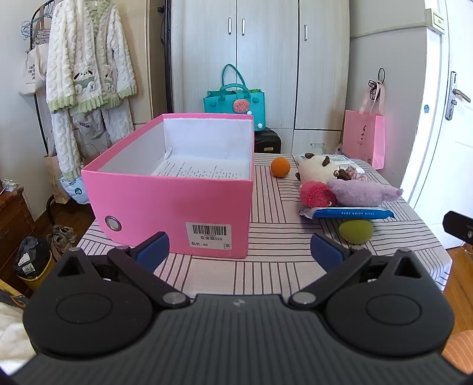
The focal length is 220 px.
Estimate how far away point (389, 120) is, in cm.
83.0
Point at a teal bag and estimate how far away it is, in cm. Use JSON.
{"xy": [234, 100], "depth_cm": 99.6}
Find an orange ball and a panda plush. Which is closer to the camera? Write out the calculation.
Orange ball: pixel (280, 167), depth ≈ 43.1 cm
Panda plush: pixel (317, 169), depth ≈ 35.3 cm
Compare the depths: 35.3 < 43.1
Answer: panda plush
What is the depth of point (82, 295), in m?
0.048
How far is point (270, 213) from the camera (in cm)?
34.2
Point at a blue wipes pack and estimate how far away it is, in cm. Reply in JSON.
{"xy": [348, 212], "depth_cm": 26.1}
